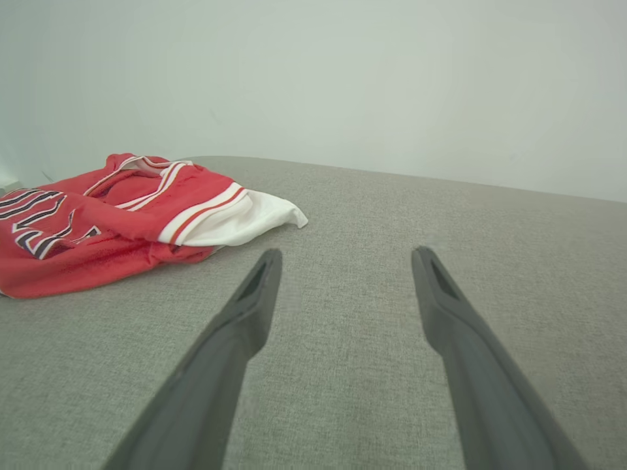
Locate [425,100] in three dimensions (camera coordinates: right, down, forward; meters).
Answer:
(0.207, -0.249, 0.573)

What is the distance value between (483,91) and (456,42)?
0.096 metres

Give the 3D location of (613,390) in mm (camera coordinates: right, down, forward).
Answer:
(193, 100, 175)

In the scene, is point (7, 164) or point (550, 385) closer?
point (550, 385)

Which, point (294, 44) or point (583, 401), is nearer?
point (583, 401)

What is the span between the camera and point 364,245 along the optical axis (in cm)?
29.2

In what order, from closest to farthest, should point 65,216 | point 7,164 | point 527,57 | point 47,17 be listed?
point 65,216 → point 527,57 → point 47,17 → point 7,164

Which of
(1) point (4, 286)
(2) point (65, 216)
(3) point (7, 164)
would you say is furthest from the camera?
(3) point (7, 164)

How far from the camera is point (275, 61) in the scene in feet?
1.951

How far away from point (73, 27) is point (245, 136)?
38.2 cm

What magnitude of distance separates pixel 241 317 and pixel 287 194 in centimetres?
31.2

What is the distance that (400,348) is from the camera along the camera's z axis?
0.205 metres

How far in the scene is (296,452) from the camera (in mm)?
163

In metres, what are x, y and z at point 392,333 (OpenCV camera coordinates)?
(0.055, 0.069, 0.214)

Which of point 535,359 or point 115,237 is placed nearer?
point 535,359

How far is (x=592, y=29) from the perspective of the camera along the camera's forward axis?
46.6cm

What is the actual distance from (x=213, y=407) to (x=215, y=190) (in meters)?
0.255

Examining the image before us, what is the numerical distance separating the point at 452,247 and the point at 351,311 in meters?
0.127

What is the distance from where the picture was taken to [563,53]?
0.491 metres

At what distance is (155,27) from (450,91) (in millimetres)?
553

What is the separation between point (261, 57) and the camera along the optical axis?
598mm

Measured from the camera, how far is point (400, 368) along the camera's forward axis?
194 mm

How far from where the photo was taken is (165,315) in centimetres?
23.3
